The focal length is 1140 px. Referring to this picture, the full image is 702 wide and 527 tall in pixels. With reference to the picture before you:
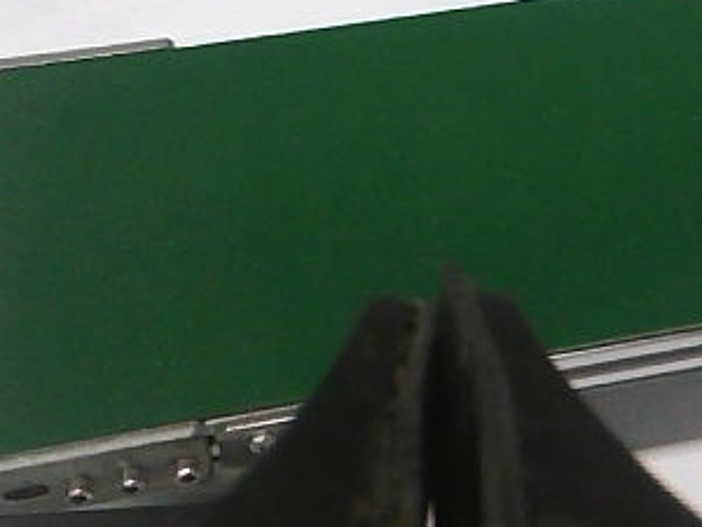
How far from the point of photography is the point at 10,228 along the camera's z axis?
1.210ft

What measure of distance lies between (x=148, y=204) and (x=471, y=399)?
0.951ft

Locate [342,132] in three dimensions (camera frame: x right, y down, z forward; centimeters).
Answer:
(-0.3, -4.4, 38.6)

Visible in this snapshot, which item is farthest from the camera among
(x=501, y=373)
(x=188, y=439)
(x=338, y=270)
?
(x=338, y=270)

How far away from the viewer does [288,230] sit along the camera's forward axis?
36.4cm

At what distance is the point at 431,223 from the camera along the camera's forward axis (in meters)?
0.36

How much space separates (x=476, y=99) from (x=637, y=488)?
324mm

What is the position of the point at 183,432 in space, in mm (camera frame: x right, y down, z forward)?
(-45, 45, 324)

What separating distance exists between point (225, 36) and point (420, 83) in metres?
0.14

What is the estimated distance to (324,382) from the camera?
9.5 cm

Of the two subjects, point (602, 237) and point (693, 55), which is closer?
point (602, 237)

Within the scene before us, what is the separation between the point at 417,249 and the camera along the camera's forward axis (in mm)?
357

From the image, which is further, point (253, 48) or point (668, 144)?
point (253, 48)

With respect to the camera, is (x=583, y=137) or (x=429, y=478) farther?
(x=583, y=137)

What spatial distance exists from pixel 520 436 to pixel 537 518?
0.01 meters

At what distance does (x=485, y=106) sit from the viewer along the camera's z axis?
1.280 feet

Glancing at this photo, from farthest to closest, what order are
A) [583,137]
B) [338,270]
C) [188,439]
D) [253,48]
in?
[253,48] > [583,137] > [338,270] > [188,439]

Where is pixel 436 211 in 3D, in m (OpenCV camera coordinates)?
(0.027, -0.016, 0.365)

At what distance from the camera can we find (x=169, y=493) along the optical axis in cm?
32.7

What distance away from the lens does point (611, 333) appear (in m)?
0.34

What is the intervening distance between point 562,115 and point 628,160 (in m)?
0.03

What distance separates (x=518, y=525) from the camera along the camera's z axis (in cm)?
7.2

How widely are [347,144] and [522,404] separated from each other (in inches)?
11.83
